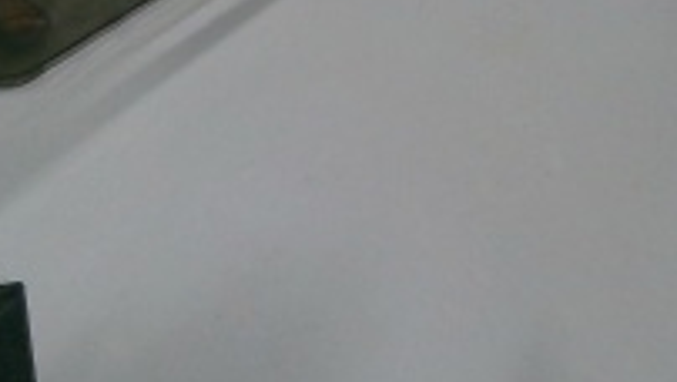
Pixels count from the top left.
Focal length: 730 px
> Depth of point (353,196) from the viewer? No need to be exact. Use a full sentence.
By my estimate, point (353,196) is 8 in from the camera.
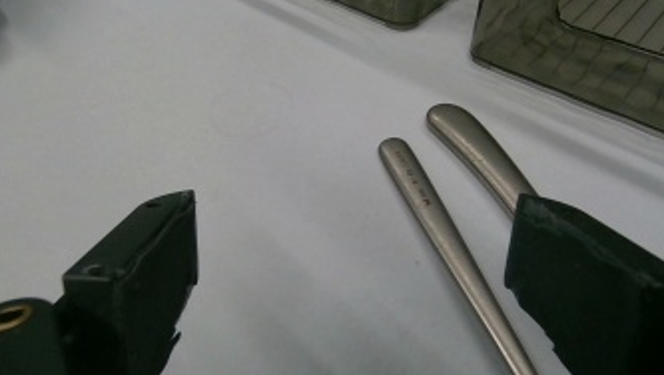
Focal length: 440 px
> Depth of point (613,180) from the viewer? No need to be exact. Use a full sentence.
By my estimate, point (613,180) is 6 in from the camera.
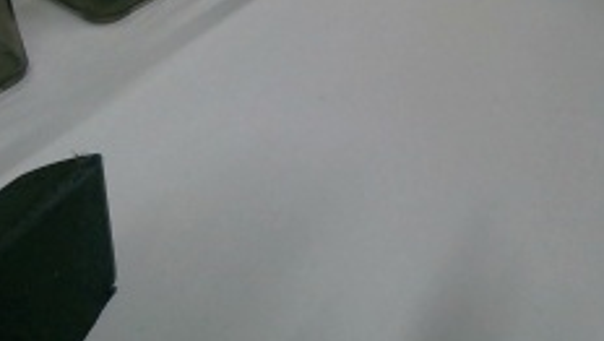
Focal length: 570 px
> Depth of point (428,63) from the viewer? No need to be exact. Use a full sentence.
By my estimate, point (428,63) is 9 in from the camera.
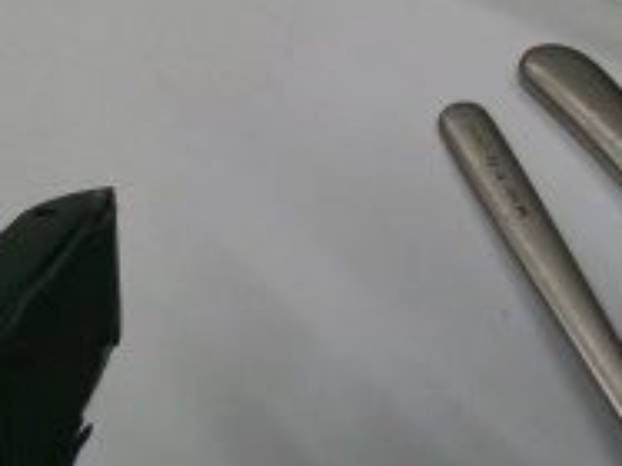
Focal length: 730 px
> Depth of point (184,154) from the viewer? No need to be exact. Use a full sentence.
By my estimate, point (184,154) is 7 in from the camera.
